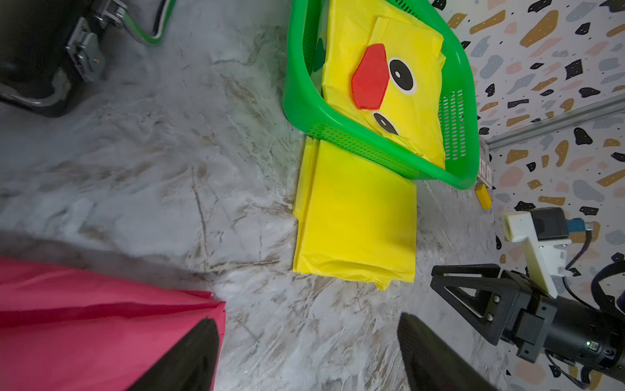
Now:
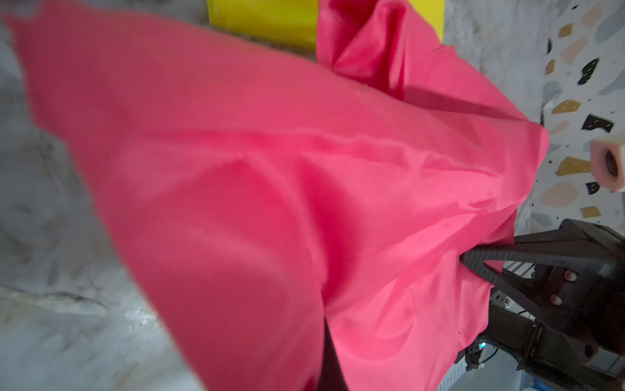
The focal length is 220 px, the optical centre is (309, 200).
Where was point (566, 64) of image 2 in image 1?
[512, 260]
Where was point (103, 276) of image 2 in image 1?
out of view
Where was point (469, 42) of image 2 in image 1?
[433, 257]
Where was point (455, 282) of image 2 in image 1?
out of view
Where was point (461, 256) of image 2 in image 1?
out of view
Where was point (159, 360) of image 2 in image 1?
out of view
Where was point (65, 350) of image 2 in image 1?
out of view
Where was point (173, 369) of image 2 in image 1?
out of view
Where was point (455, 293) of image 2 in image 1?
out of view
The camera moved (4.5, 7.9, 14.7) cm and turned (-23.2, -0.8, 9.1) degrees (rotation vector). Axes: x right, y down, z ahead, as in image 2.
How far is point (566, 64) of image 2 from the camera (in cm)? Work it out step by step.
In image 1: (512, 260)
Lens distortion: small, but non-square pixels can throw off triangulation
Estimated depth: about 46.1 cm
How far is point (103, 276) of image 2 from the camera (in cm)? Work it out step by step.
In image 1: out of view, so can't triangulate
Estimated depth: about 12.1 cm
